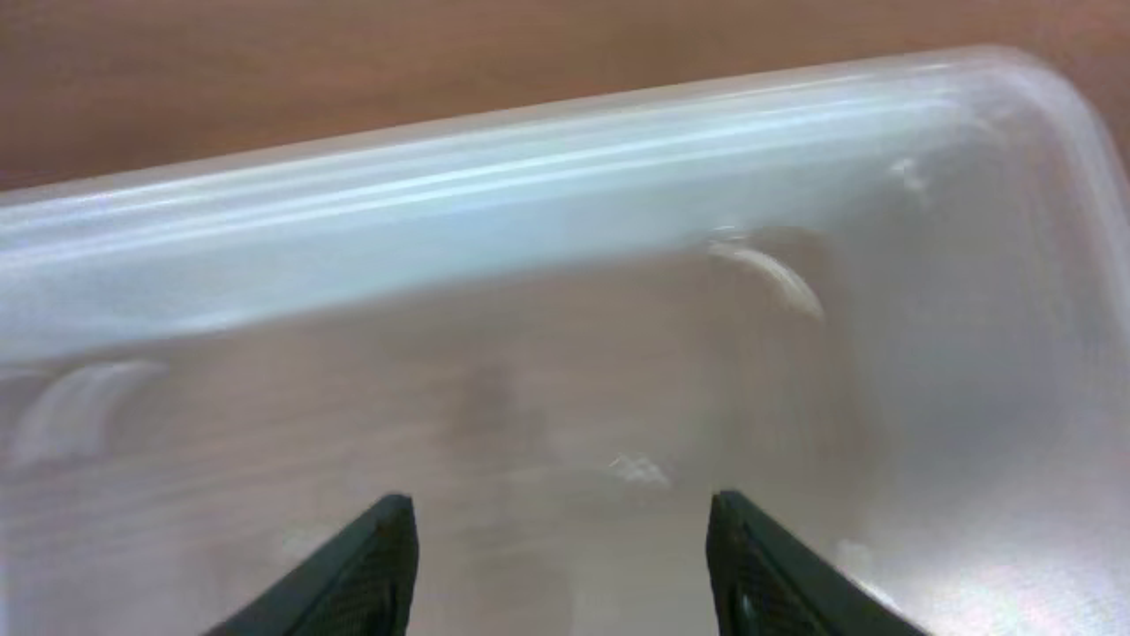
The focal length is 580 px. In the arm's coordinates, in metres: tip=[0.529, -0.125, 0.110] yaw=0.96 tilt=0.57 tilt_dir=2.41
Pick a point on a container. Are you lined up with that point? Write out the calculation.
Container: at (558, 315)
Spot straight below the gripper: (539, 445)
Gap right in the image: about 0.006 m
Gap up in the image: about 0.048 m
Image right, in the arm's axes = (cos(yaw), sin(yaw)) = (cos(0.96), sin(0.96)) = (0.574, 0.819)
Image up, in the arm's axes = (-sin(yaw), cos(yaw)) = (-0.819, 0.574)
Move = gap right * image right + gap up * image up = 0.006 * (0.574, 0.819) + 0.048 * (-0.819, 0.574) = (-0.036, 0.032) m
New position = tip + move = (0.529, -0.125) + (-0.036, 0.032) = (0.493, -0.093) m
Length of the move = sqrt((-0.036)^2 + 0.032^2) = 0.048 m
Lined up (within 0.02 m)? 0.048 >= 0.02, so no
